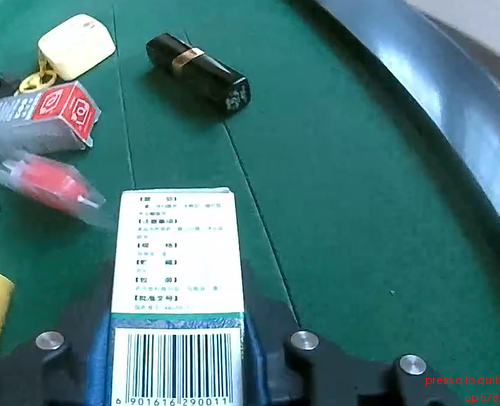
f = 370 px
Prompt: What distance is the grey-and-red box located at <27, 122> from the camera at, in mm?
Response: ~160 mm

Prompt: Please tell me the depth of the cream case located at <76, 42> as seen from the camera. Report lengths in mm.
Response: ~204 mm

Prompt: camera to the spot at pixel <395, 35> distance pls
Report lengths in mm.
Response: ~182 mm

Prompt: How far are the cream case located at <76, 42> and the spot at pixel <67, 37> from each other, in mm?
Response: ~15 mm

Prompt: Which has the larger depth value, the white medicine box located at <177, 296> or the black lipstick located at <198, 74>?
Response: the black lipstick

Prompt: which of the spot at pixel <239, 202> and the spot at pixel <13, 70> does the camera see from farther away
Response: the spot at pixel <13, 70>

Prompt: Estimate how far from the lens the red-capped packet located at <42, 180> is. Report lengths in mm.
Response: ~143 mm

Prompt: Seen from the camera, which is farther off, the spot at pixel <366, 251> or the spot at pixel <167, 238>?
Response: the spot at pixel <366, 251>

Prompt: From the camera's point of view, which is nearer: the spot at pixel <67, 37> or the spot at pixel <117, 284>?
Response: the spot at pixel <117, 284>

